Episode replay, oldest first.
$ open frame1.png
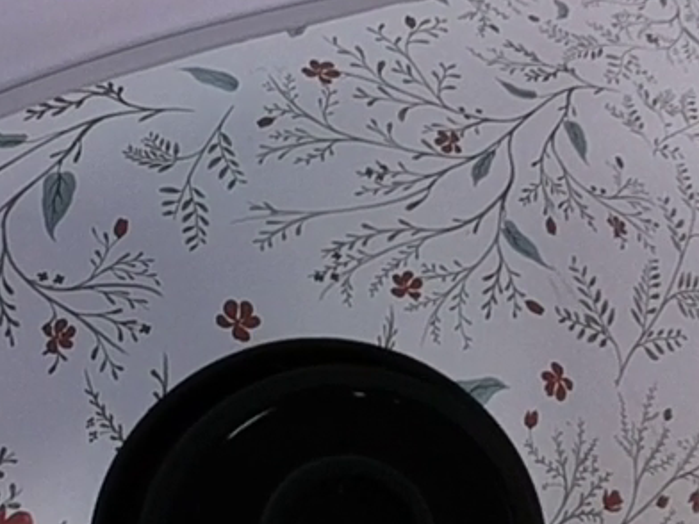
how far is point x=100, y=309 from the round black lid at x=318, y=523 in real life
roughly 0.160 m
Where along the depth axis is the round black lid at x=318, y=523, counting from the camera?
roughly 0.092 m
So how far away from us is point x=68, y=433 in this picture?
roughly 0.196 m
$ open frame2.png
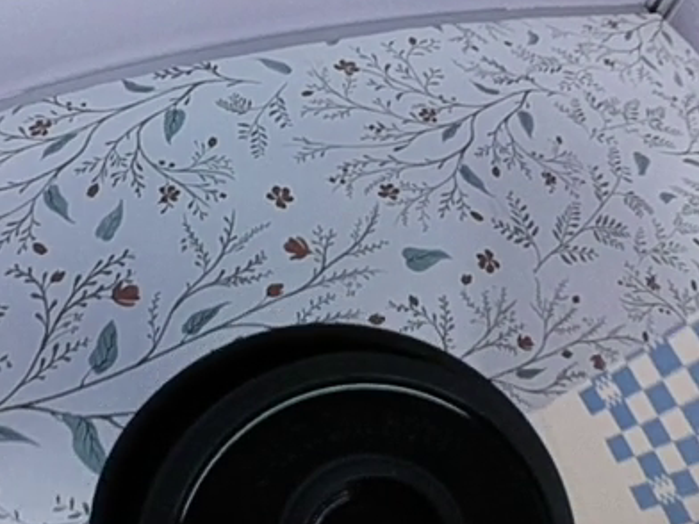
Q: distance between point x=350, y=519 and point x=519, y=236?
roughly 0.355 m
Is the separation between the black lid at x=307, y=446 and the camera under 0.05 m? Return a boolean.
false
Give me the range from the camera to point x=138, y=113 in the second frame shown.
roughly 0.397 m
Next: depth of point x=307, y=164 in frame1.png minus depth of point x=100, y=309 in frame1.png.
roughly 0.057 m
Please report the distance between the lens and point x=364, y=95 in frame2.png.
roughly 0.455 m
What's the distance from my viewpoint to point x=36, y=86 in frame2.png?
roughly 0.402 m
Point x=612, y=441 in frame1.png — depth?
roughly 0.253 m
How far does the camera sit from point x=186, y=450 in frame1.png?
roughly 0.092 m
